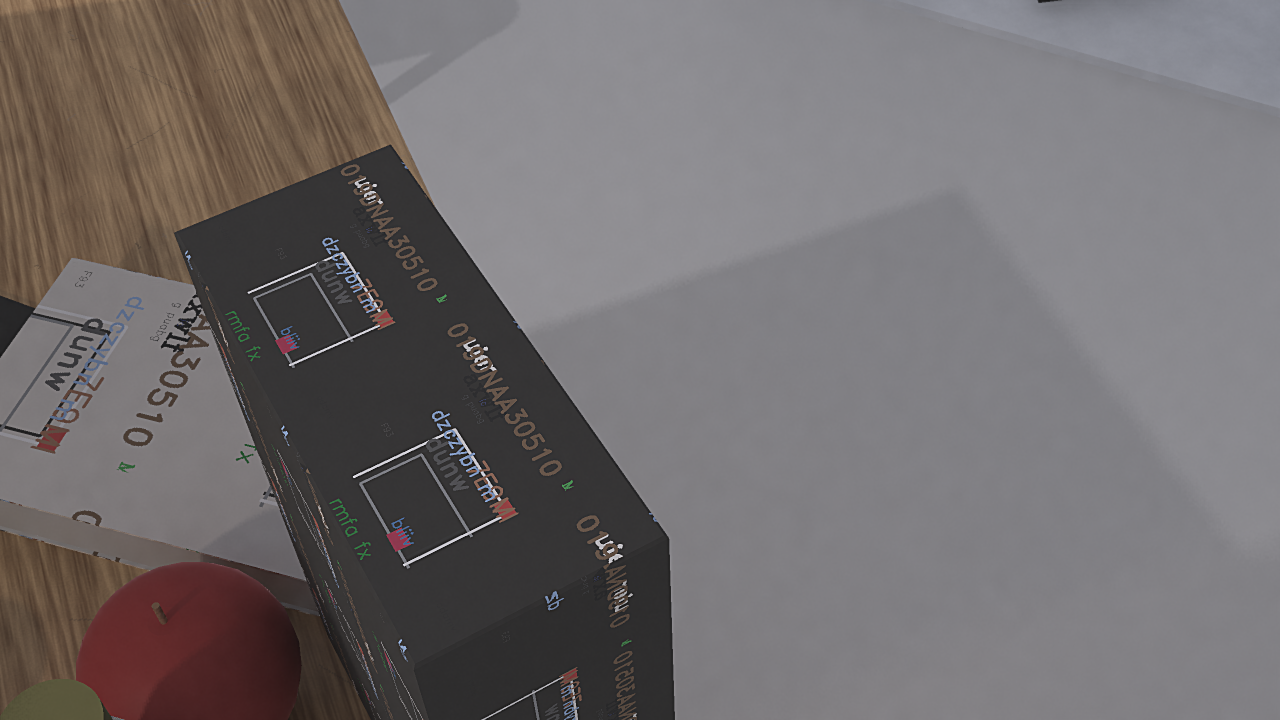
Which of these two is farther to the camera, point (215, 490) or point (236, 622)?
point (215, 490)

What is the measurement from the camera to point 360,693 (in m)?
0.559

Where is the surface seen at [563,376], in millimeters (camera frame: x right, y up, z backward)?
(-84, -18, -1737)

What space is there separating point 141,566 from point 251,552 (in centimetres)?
5.8

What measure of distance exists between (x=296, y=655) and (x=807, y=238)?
53.89 inches

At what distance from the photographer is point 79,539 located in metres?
0.616

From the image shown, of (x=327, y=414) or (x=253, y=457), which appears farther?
(x=253, y=457)

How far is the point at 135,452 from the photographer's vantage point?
617mm

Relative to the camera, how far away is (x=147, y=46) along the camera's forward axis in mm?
813

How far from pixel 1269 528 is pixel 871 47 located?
2.691 feet

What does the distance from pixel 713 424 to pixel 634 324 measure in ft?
0.544

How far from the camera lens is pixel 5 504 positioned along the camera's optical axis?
612mm

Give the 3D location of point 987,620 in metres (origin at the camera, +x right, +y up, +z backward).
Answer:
(0.338, -0.253, -1.532)

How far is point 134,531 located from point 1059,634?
1119 millimetres

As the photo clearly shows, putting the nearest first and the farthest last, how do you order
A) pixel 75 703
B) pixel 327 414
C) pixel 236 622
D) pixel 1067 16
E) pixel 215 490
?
pixel 327 414 < pixel 75 703 < pixel 236 622 < pixel 215 490 < pixel 1067 16

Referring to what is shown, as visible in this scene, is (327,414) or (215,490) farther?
(215,490)

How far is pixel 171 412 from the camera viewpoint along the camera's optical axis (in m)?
0.629

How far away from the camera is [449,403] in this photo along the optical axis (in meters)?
0.381

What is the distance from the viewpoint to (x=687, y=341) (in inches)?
69.40

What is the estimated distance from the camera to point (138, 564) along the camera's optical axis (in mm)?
616

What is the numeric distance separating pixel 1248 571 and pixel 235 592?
1.268m

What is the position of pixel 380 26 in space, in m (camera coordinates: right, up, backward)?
(-0.350, 0.449, -2.122)

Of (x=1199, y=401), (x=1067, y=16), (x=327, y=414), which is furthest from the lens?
(x=1067, y=16)
